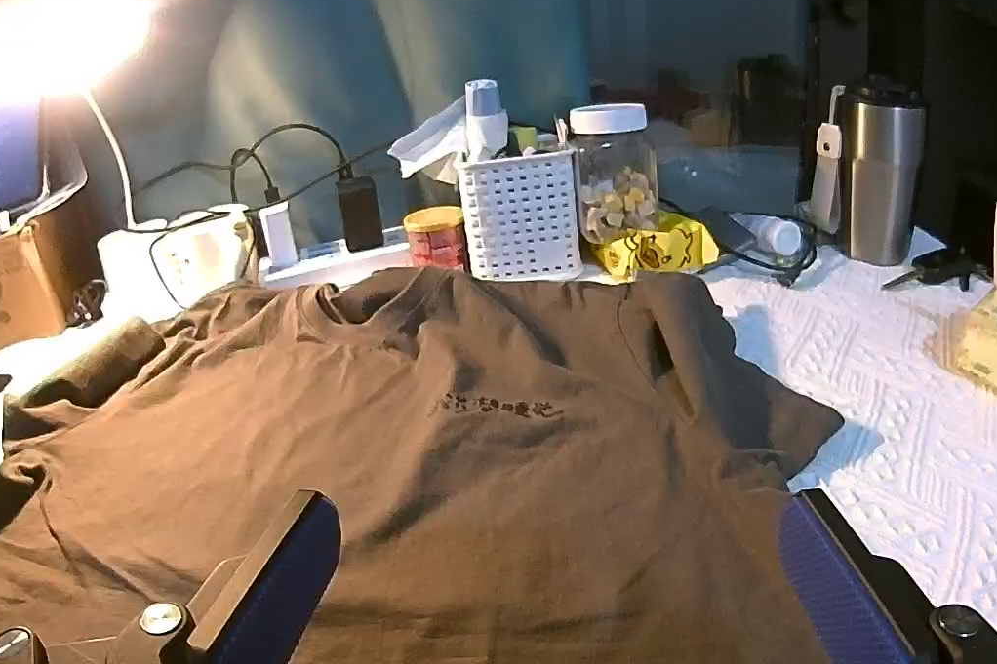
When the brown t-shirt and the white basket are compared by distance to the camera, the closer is the brown t-shirt.
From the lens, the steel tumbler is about 18.1 in away.
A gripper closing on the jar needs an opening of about 2.6 in.
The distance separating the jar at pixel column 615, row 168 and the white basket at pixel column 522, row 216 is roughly 3.4 in.
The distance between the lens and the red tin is 20.1 in.
